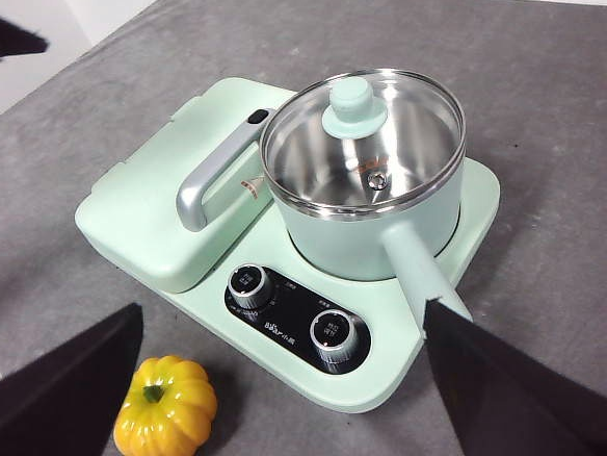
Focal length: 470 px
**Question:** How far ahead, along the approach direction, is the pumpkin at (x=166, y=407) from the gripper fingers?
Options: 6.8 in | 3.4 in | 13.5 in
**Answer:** 6.8 in

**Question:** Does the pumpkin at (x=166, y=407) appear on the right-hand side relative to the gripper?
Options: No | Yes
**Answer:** No

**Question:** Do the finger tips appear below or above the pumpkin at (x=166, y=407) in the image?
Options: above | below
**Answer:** above

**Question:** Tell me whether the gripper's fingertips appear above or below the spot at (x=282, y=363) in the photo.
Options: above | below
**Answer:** above

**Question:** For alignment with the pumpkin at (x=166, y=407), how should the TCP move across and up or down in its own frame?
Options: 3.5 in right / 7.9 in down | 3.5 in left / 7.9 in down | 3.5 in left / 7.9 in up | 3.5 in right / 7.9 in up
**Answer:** 3.5 in left / 7.9 in down

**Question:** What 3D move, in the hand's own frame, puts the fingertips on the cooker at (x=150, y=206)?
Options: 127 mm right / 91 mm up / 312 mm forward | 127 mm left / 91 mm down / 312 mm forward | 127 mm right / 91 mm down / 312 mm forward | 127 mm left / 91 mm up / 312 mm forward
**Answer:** 127 mm left / 91 mm down / 312 mm forward

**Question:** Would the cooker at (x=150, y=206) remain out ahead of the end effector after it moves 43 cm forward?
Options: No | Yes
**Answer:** No

